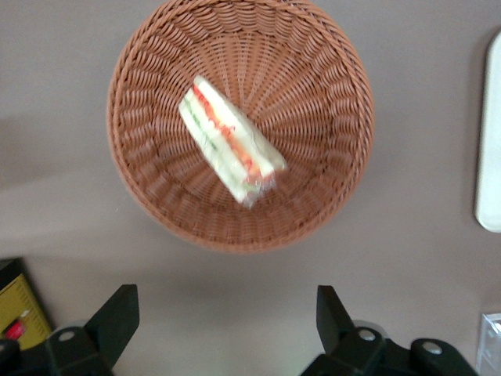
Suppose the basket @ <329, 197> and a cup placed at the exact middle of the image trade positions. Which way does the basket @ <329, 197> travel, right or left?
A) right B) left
B
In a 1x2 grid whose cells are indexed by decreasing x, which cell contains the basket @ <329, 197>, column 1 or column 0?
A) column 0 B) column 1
A
